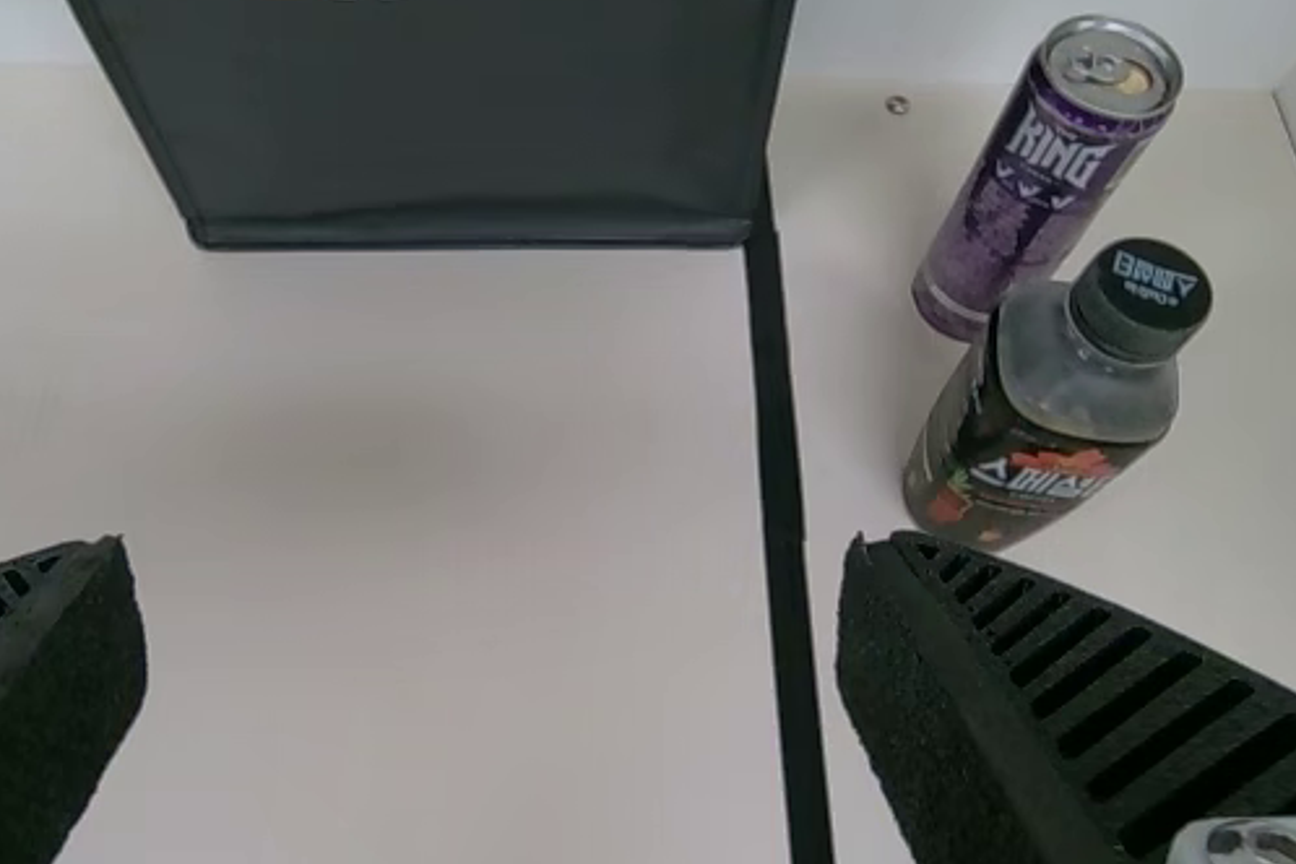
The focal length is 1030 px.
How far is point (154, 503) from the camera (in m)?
0.472
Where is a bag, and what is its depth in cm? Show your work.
Location: (350, 58)
Endpoints: (102, 61), (779, 61)
Size in the image = 779 - 102 = 677 px
True size ≈ 28.1 cm
Depth = focal length × true size / size in the image = 1030 × 28.1 / 677 = 42.8 cm
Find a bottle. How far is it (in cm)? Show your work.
Location: (1063, 394)
Endpoints: (975, 341), (1146, 449)
Size in the image = √((1146 - 975)² + (449 - 341)²) = 202 px
True size ≈ 7.2 cm
Depth = focal length × true size / size in the image = 1030 × 7.2 / 202 = 36.7 cm
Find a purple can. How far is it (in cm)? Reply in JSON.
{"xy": [1096, 89], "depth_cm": 38.8}
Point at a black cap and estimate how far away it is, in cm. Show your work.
Location: (1143, 292)
Endpoints: (1100, 346), (1182, 252)
Size in the image = √((1182 - 1100)² + (346 - 252)²) = 125 px
True size ≈ 4.1 cm
Depth = focal length × true size / size in the image = 1030 × 4.1 / 125 = 33.8 cm
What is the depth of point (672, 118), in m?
0.456
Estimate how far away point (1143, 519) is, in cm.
47.8
